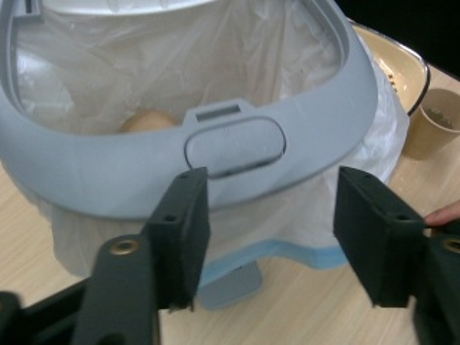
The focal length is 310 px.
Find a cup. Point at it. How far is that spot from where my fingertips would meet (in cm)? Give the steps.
Where the fingertips would meet: pixel (269, 193), depth ≈ 11.4 cm
Cup: pixel (440, 128), depth ≈ 37.3 cm
Forward = object depth − fingertip depth = 37.3 − 11.4 = 25.9 cm
Right of the fingertips ≈ 22.8 cm
Down from the fingertips ≈ -6.1 cm
Distance = √(forward² + right² + down²) = √(25.9² + 22.8² + (-6.1)²) = 35.0 cm
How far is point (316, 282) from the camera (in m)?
0.347
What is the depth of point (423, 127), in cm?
38.9
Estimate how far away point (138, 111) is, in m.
0.287
